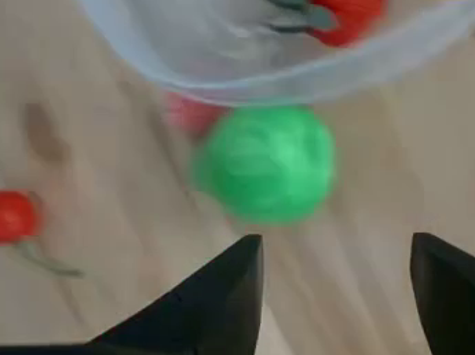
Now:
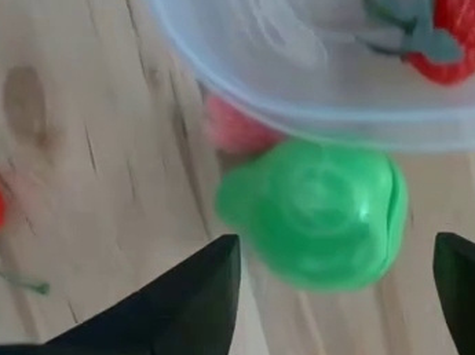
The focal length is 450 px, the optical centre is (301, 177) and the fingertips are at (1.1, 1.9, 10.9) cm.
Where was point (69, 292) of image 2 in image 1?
[99, 273]
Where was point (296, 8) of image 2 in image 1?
[216, 14]
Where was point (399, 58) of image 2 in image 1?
[304, 33]
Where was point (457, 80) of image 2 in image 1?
[349, 39]
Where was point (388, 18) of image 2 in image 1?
[282, 5]
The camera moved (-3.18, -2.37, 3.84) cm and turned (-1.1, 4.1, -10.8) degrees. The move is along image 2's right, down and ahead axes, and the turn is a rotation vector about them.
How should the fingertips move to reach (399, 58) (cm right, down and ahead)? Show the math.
Match in image 1: (304, 33)
Lens distortion: small
Without the rotation = (304, 33) rotated by (1.1, -4.1, 10.8) degrees = (300, 24)
Parallax in x = 300 - 399 = -99 px
Pixels from centre = 300 - 301 = -1 px
Depth = (focal length * move right - pixels from centre * move ahead) / parallax = (450 * (-3.18) - (-1) * 3.84) / (-99) = (-1431 - (-3.84)) / (-99) = -1427.16 / (-99) = 14.4 cm
Right of the camera = (x - centre x) * depth / focal length = (399 - 301) * 14.4 / 450 = 3.1 cm
Down from the camera = (y - centre y) * depth / focal length = (58 - 177) * 14.4 / 450 = -3.8 cm
From the fingertips = (right, down, depth) - fingertips = (3.1, -3.8, 14.4) - (1.1, 1.9, 10.9) = (2.0, -5.7, 3.5) cm
Between the fingers? no
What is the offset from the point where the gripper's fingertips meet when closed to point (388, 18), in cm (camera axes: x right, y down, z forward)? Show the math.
Match in image 1: (282, 5)
Lens distortion: small
Without the rotation = (282, 5) rotated by (1.1, -4.1, 10.8) degrees = (283, -9)
Parallax in x = 283 - 388 = -105 px
Pixels from centre = 283 - 301 = -18 px
Depth = (focal length * move right - pixels from centre * move ahead) / parallax = (450 * (-3.18) - (-18) * 3.84) / (-105) = (-1431 - (-69.12)) / (-105) = -1361.88 / (-105) = 13.0 cm
Right of the camera = (x - centre x) * depth / focal length = (388 - 301) * 13.0 / 450 = 2.5 cm
Down from the camera = (y - centre y) * depth / focal length = (18 - 177) * 13.0 / 450 = -4.6 cm
From the fingertips = (right, down, depth) - fingertips = (2.5, -4.6, 13.0) - (1.1, 1.9, 10.9) = (1.4, -6.5, 2.1) cm
Between the fingers? no
